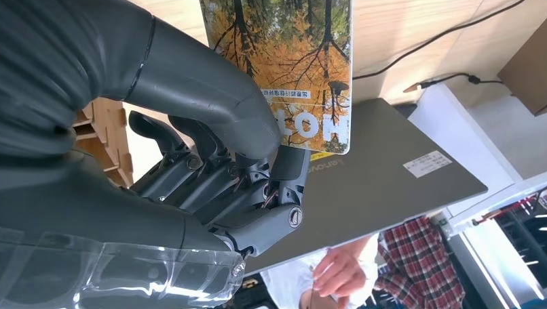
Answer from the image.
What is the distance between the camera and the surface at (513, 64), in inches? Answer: Approximately 22.9 inches.
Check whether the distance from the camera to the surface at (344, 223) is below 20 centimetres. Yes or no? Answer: No.
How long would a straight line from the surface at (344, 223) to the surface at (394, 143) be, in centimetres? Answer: Approximately 17.3 centimetres.
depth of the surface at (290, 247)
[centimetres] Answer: Approximately 33.0 centimetres.
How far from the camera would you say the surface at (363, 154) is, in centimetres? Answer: Approximately 43.5 centimetres.
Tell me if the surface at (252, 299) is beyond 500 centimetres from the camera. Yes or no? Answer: No.
